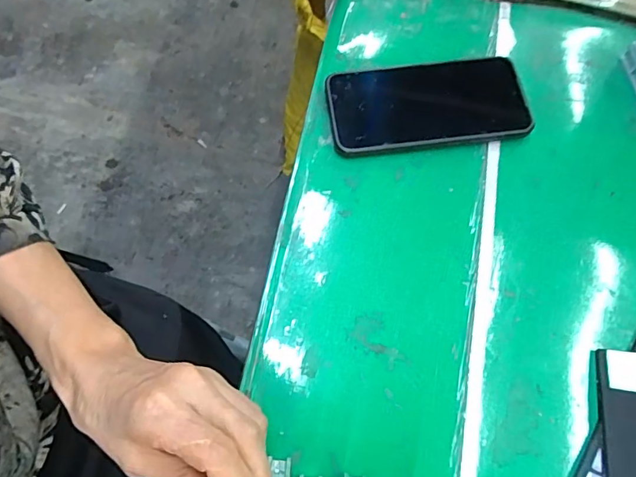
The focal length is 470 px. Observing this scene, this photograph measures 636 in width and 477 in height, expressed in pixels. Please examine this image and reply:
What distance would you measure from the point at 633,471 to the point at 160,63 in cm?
128.5

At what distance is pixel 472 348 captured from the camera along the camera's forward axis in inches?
12.97

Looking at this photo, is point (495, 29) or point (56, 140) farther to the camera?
point (56, 140)

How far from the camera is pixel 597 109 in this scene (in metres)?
0.410

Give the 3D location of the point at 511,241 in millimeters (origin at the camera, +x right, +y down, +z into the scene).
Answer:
(149, 2, 362)

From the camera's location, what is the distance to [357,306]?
338mm

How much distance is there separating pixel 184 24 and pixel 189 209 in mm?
570

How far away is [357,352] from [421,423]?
0.062 meters

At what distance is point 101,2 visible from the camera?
129.7cm

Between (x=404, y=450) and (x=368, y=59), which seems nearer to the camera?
(x=404, y=450)

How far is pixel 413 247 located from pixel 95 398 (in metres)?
0.230

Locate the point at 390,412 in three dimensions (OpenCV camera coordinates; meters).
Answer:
(0.048, 0.116, 0.312)

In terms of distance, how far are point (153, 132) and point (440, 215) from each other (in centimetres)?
98.4

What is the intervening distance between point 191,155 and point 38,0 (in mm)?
643

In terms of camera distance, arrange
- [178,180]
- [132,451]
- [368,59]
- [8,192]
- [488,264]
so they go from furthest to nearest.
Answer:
[178,180] → [368,59] → [488,264] → [8,192] → [132,451]

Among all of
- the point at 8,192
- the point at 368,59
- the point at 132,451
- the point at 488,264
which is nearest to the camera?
the point at 132,451

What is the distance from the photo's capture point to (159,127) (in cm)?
117.7

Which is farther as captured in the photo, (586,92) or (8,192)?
(586,92)

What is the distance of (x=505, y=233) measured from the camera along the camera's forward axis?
1.193 feet

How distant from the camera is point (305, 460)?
300 millimetres

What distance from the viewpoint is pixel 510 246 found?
1.179 feet

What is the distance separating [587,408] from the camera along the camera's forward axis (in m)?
0.319

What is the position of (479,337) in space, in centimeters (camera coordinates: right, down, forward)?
(11.4, 7.0, 33.2)
